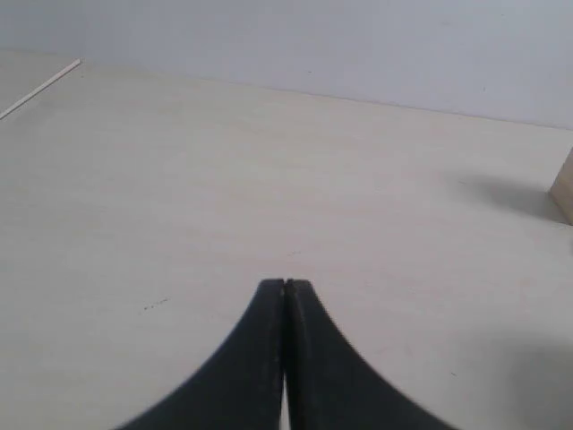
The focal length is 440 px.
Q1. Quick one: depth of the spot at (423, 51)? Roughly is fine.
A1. 61 cm

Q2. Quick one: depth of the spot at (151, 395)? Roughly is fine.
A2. 27 cm

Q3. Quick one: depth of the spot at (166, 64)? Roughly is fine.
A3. 67 cm

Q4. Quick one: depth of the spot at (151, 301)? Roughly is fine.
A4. 33 cm

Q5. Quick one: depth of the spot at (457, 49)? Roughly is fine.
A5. 61 cm

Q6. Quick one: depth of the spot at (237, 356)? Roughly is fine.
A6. 8 cm

